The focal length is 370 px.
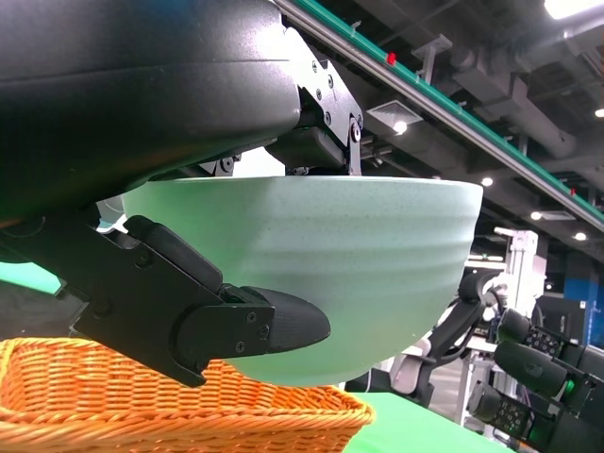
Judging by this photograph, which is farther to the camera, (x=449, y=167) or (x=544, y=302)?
(x=449, y=167)

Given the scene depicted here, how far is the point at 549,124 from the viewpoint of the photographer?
439.4cm

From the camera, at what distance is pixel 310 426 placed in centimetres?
27.8

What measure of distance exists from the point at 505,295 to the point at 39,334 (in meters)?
2.368

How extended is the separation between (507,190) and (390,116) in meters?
2.526

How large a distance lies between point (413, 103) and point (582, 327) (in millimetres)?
2829

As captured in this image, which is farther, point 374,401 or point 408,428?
point 374,401

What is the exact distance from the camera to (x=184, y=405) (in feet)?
1.240

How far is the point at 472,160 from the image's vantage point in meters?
5.428

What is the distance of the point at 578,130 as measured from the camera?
15.259 ft

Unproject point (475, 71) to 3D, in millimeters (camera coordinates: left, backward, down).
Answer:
(-1669, -3635, -1554)

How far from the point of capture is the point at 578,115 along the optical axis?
446.3cm

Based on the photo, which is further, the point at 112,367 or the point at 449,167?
the point at 449,167

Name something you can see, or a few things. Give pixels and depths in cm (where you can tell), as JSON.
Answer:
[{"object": "basket", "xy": [169, 400], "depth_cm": 37.1}, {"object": "bowl", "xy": [377, 274]}]

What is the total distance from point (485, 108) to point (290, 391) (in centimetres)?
457.2

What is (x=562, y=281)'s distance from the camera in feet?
21.111

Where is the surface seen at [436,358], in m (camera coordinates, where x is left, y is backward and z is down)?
(-0.633, -1.802, 0.641)

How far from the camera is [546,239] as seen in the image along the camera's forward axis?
21.901 ft
